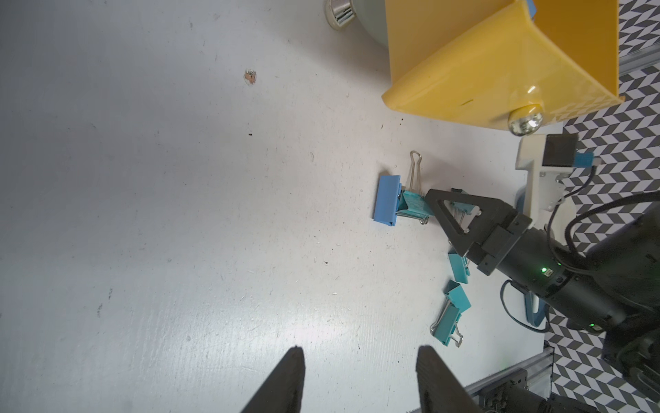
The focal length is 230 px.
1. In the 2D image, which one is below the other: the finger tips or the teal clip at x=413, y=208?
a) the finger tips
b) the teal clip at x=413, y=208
a
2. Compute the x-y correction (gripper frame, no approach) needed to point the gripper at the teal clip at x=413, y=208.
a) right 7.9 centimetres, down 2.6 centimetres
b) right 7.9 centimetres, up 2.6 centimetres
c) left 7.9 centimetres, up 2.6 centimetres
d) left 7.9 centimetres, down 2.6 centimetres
a
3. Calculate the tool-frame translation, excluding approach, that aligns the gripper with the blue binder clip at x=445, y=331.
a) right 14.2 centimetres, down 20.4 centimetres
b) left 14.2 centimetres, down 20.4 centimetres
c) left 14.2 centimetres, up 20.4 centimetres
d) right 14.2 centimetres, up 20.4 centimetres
a
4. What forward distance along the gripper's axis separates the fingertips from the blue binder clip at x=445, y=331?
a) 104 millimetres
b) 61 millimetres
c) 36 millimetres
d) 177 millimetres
d
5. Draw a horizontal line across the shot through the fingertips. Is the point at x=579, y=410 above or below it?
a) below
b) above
a
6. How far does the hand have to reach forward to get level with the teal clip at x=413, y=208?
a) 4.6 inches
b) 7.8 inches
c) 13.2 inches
b
